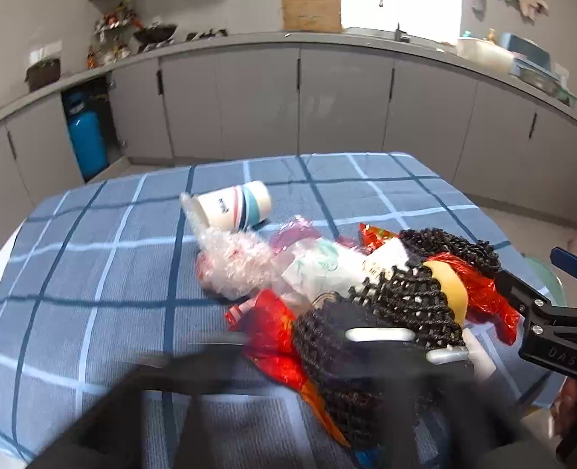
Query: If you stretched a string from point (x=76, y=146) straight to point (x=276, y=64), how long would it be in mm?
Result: Roughly 1359 mm.
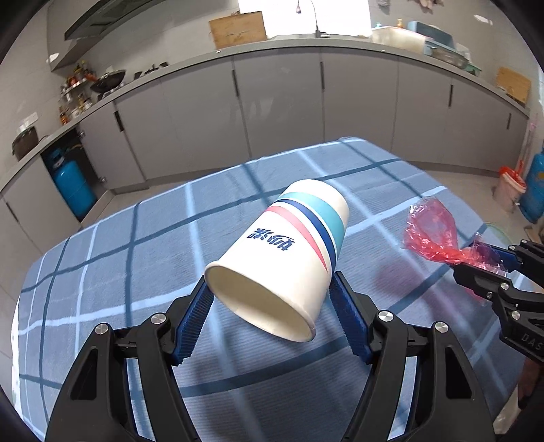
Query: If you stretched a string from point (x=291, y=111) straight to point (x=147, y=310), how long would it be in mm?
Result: Roughly 1071 mm.
